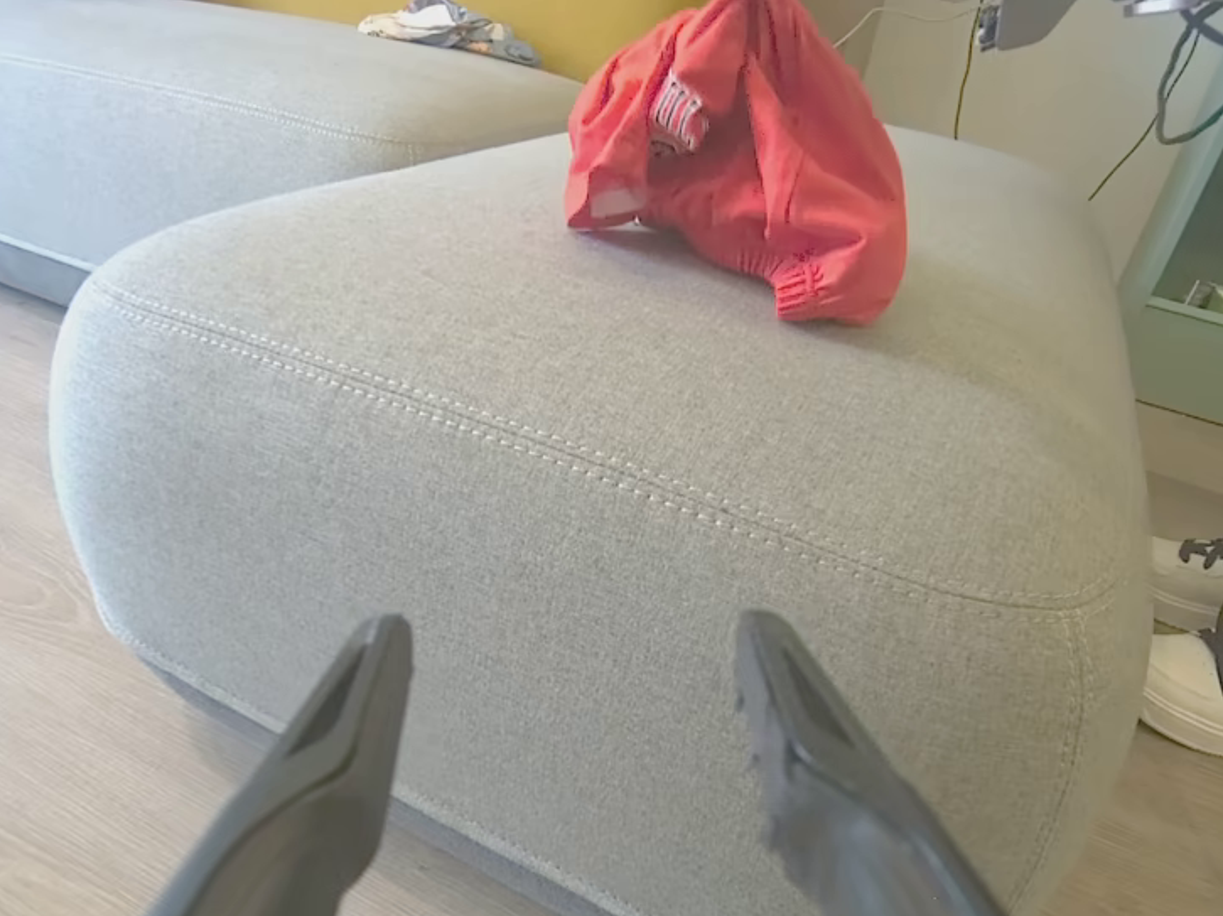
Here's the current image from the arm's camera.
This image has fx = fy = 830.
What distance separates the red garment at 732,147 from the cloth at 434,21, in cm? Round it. 93 cm
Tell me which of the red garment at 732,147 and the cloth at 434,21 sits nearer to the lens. The red garment
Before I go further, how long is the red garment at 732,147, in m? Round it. 0.16 m
